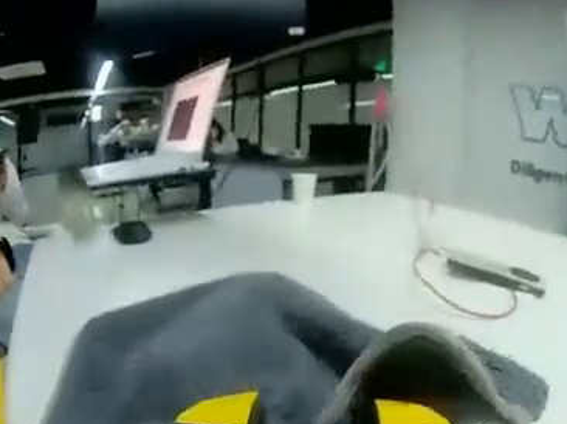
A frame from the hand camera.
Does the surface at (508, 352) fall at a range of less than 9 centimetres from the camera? no
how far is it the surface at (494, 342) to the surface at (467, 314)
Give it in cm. approx. 5.9 centimetres
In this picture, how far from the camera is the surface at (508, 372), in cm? approx. 19.7 centimetres
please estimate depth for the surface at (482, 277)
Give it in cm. approx. 39.4 centimetres
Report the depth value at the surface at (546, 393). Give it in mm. approx. 161 millimetres
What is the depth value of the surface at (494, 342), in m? approx. 0.244 metres
